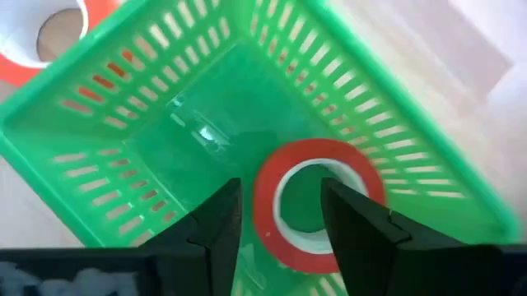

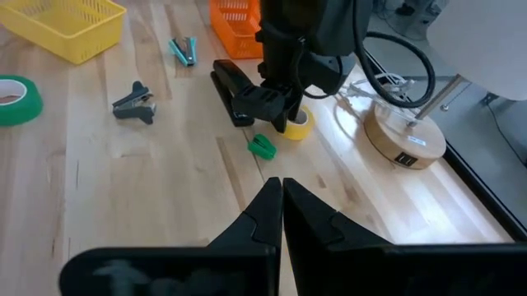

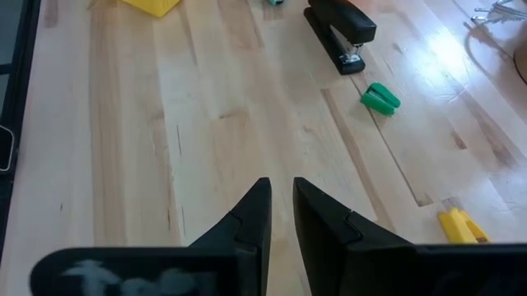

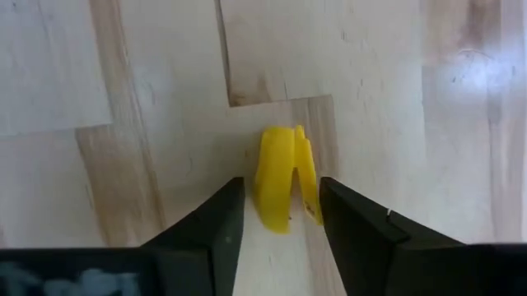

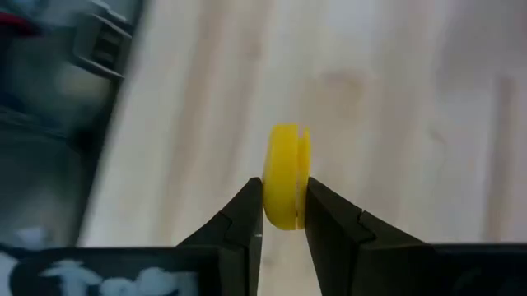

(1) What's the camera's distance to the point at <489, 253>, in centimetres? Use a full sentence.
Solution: The point at <489, 253> appears at a camera distance of 3.5 centimetres.
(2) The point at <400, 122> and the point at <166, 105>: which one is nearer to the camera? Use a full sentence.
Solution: Comparing how far the point at <400, 122> and the point at <166, 105> are from the camera, the nearer is the point at <400, 122>.
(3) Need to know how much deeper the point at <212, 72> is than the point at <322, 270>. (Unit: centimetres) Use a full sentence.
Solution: Subtracting the depth of the point at <322, 270> from that of the point at <212, 72> gives 16.4 centimetres.
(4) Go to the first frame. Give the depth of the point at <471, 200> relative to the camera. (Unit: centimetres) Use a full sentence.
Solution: The depth of the point at <471, 200> is 10.1 centimetres.
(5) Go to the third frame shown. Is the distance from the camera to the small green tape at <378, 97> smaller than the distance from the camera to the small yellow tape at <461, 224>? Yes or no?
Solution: No
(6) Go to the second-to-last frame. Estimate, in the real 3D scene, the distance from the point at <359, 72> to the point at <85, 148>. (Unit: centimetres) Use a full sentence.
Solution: Taking depth into account, the point at <359, 72> and the point at <85, 148> are 11.3 centimetres apart.
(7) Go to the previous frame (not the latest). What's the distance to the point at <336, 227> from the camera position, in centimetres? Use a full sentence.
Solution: As far as I can tell, the point at <336, 227> is 9.0 centimetres from the camera.
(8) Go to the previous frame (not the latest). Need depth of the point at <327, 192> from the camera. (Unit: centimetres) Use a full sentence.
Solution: The point at <327, 192> appears at a camera distance of 9.7 centimetres.
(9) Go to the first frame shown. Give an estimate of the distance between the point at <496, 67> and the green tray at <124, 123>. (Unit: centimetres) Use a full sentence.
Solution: The distance from the point at <496, 67> to the green tray at <124, 123> is 21.6 centimetres.
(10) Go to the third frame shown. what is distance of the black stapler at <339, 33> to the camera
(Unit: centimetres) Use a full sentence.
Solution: Relative to the camera, the black stapler at <339, 33> sits at a depth of 32.0 centimetres.
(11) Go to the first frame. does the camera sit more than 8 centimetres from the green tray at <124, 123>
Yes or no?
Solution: Yes
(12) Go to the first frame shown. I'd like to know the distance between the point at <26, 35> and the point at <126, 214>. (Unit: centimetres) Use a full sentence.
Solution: The real-world distance between the point at <26, 35> and the point at <126, 214> is approximately 11.1 centimetres.
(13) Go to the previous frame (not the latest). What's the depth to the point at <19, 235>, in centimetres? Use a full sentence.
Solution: The point at <19, 235> is at a depth of 9.8 centimetres.
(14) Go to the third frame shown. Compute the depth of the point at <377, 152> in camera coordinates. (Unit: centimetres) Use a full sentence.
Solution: Seen from the camera, the point at <377, 152> lies at a depth of 27.9 centimetres.
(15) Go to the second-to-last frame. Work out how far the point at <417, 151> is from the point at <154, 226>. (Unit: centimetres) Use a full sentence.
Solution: The distance separating the point at <417, 151> and the point at <154, 226> is roughly 12.2 centimetres.
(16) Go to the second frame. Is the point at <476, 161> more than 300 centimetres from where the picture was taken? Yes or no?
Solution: No
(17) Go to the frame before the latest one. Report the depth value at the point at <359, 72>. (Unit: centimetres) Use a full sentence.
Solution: The point at <359, 72> sits 11.6 centimetres from the camera.
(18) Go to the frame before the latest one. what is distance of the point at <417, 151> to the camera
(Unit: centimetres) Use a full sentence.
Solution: The image puts the point at <417, 151> at a depth of 12.6 centimetres.
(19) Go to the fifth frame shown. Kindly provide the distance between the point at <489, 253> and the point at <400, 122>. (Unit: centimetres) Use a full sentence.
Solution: The real-world distance between the point at <489, 253> and the point at <400, 122> is approximately 17.9 centimetres.
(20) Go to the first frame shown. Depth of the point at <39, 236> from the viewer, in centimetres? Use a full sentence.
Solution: Looking through the camera, the point at <39, 236> is about 14.1 centimetres away.
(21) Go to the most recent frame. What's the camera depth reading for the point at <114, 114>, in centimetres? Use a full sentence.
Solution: Looking through the camera, the point at <114, 114> is about 27.0 centimetres away.
